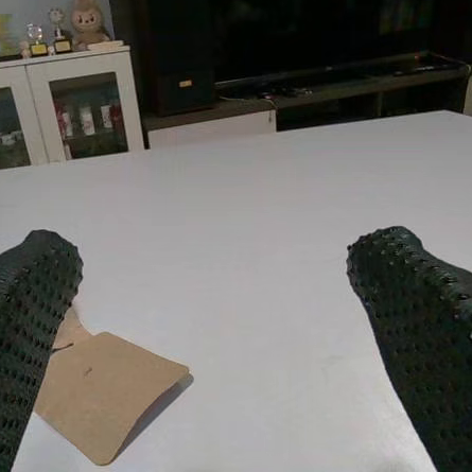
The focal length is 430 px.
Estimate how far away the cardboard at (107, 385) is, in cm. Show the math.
Physical size ~ 6.6 cm
Edges: (77, 448), (129, 342)
Size in pixels = sqrt((129 - 77)**2 + (448 - 342)**2) = 118 px
Distance from the camera = focal length * physical size / size in pixels = 430 * 6.6 / 118 = 24.1 cm
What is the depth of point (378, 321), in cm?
9.3
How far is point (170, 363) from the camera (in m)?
0.237
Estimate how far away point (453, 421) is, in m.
0.069
